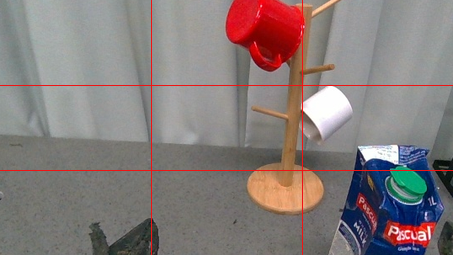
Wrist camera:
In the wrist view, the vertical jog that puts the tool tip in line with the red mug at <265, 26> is 1.9 centimetres up.
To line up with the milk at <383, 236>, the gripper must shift right.
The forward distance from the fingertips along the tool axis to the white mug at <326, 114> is 38.9 centimetres.
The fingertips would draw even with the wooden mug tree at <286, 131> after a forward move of 39.7 centimetres.
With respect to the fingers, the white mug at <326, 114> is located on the right.
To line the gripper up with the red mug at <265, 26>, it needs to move 0.8 centimetres to the left.
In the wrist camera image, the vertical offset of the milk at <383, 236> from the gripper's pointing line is 12.0 centimetres down.
